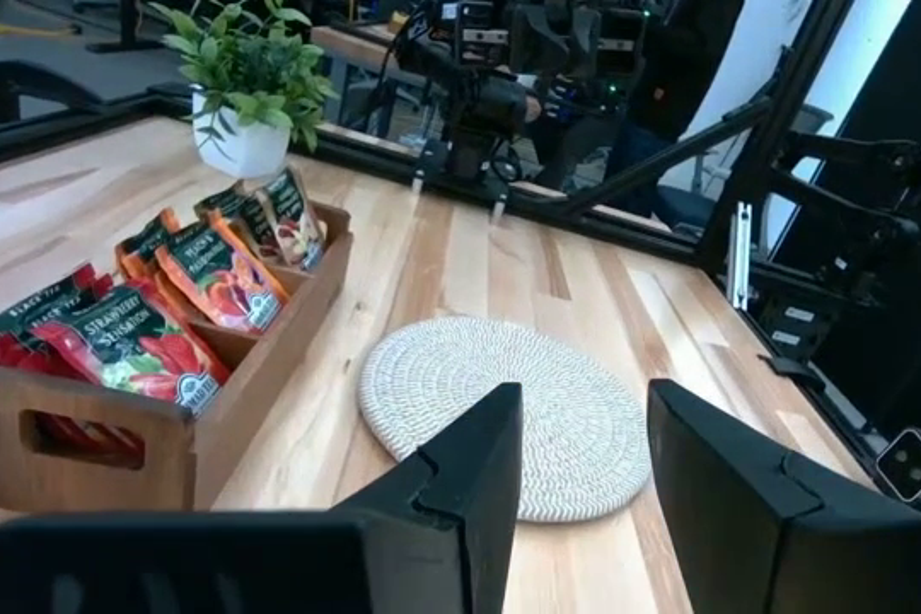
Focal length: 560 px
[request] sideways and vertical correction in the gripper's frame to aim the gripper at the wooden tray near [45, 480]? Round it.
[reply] Left by 20 centimetres, down by 8 centimetres.
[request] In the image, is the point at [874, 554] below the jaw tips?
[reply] Yes.
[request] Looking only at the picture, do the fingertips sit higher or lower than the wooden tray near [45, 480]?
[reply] Higher.
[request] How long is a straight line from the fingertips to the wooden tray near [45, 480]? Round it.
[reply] About 23 centimetres.
